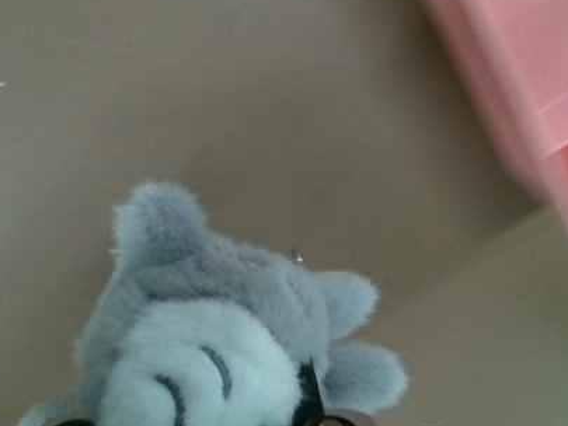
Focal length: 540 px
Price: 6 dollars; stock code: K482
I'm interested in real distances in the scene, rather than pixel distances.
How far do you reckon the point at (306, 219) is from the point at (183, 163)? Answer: around 10.4 cm
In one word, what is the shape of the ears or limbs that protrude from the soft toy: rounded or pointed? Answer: Rounded
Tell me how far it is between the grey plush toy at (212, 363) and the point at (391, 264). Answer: around 32.9 cm
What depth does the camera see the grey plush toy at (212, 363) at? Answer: around 12.9 cm
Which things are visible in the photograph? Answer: A plush toy, a pink plastic object, dark gripper parts and a plain surface
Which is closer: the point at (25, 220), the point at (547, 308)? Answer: the point at (25, 220)
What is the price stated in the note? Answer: The stated price is 6 dollars.
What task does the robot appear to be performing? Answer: Picking up a soft toy
